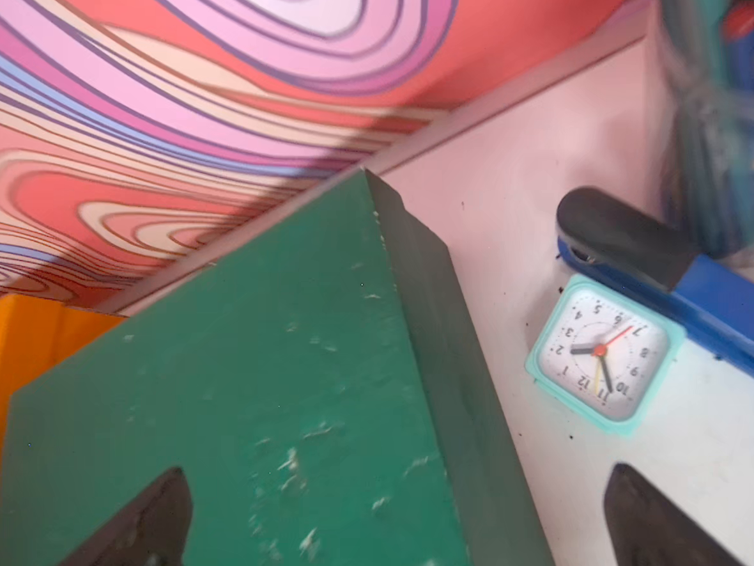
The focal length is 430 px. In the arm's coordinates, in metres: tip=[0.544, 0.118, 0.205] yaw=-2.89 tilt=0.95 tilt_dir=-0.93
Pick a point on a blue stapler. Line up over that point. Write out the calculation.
Blue stapler: at (738, 320)
Spot straight below the gripper: (555, 458)
Offset right in the picture ≈ 0.093 m
Offset up in the picture ≈ 0.056 m
Picture right, in the arm's axes = (cos(yaw), sin(yaw)) = (cos(-2.89), sin(-2.89)) = (-0.969, -0.249)
Picture up, in the arm's axes = (-sin(yaw), cos(yaw)) = (0.249, -0.969)
Move = offset right * picture right + offset up * picture up = 0.093 * (-0.969, -0.249) + 0.056 * (0.249, -0.969) = (-0.076, -0.077) m
Target = tip + move = (0.544, 0.118) + (-0.076, -0.077) = (0.468, 0.041) m
Length of the move = sqrt((-0.076)^2 + (-0.077)^2) = 0.108 m
Lined up before moving (within 0.02 m)? 0.108 >= 0.02, so no
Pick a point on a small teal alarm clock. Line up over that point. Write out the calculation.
Small teal alarm clock: at (597, 353)
Spot straight below the gripper: (555, 458)
Offset right in the picture ≈ 0.033 m
Offset up in the picture ≈ 0.048 m
Picture right, in the arm's axes = (cos(yaw), sin(yaw)) = (cos(-2.89), sin(-2.89)) = (-0.969, -0.249)
Picture up, in the arm's axes = (-sin(yaw), cos(yaw)) = (0.249, -0.969)
Move = offset right * picture right + offset up * picture up = 0.033 * (-0.969, -0.249) + 0.048 * (0.249, -0.969) = (-0.020, -0.055) m
Target = tip + move = (0.544, 0.118) + (-0.020, -0.055) = (0.524, 0.063) m
Length of the move = sqrt((-0.020)^2 + (-0.055)^2) = 0.059 m
Lined up before moving (within 0.02 m)? 0.059 >= 0.02, so no
